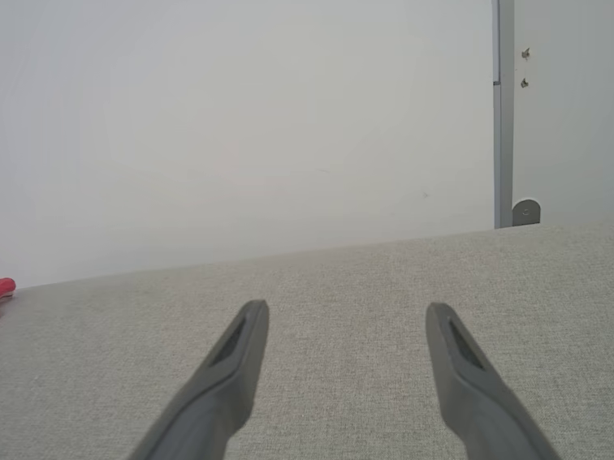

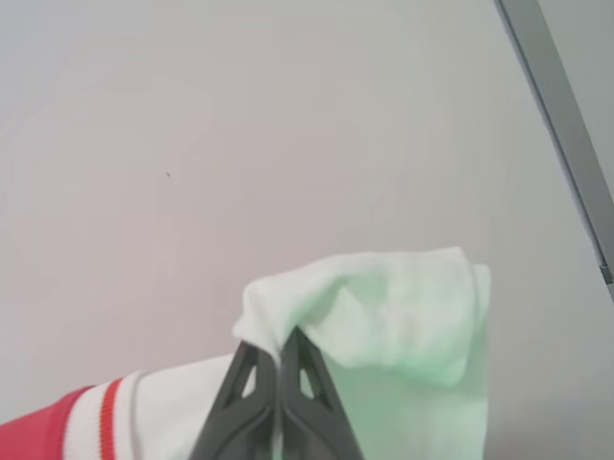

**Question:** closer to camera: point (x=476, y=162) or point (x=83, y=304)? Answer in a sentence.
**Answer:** Of point (x=476, y=162) and point (x=83, y=304), the camera is closer to point (x=476, y=162).

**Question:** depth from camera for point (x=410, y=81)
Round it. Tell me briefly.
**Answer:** The photo places point (x=410, y=81) at a depth of 34 cm.

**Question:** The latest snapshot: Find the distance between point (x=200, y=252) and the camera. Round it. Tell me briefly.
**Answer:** From the lens, point (x=200, y=252) is about 38 cm away.

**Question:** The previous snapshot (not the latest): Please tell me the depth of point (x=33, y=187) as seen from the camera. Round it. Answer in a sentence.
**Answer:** The estimated depth of point (x=33, y=187) from the camera is 75 cm.

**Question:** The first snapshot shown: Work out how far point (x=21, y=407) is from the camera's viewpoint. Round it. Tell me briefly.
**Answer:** The distance between the lens and point (x=21, y=407) is 32 cm.

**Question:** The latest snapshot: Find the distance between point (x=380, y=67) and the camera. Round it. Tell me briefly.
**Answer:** The camera sees point (x=380, y=67) at a depth of 34 cm.

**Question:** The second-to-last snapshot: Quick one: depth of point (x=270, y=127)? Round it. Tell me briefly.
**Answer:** The depth of point (x=270, y=127) is 62 cm.

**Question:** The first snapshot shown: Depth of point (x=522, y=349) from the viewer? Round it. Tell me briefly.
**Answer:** The photo places point (x=522, y=349) at a depth of 25 cm.

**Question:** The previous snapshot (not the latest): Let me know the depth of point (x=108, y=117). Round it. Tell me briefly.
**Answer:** Measured from the camera, point (x=108, y=117) is 66 cm away.

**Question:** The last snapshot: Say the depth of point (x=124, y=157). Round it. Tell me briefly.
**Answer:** The depth of point (x=124, y=157) is 36 cm.

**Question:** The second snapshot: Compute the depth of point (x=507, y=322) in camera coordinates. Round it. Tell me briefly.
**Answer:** Point (x=507, y=322) lies at roughly 39 cm from the camera.

